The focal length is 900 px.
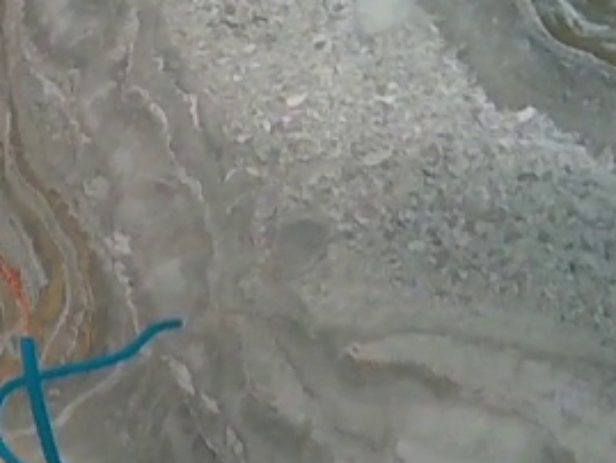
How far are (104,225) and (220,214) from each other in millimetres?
28

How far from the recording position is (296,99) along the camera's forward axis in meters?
0.193

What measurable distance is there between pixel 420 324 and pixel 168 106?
0.076m

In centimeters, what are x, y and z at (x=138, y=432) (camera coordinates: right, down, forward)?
(-3.4, 4.0, 17.7)

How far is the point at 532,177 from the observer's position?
0.569 feet

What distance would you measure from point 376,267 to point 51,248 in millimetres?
74

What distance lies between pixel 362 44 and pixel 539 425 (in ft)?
0.280

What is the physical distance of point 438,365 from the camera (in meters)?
0.166

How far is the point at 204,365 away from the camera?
17.8cm

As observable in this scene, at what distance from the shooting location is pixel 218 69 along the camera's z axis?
0.200 metres

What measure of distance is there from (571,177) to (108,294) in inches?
3.77

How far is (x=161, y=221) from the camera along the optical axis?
0.191 meters

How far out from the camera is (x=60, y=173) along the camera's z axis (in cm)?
20.3

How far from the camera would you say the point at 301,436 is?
0.169 metres

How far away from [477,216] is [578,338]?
2.9 cm

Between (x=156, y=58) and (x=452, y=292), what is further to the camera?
(x=156, y=58)

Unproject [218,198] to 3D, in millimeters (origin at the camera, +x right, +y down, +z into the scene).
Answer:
(-19, -7, 190)

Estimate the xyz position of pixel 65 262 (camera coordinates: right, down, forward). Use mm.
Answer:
(-54, 7, 195)

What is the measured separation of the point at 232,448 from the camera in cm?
17.1

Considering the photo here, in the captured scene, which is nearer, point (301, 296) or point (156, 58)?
point (301, 296)
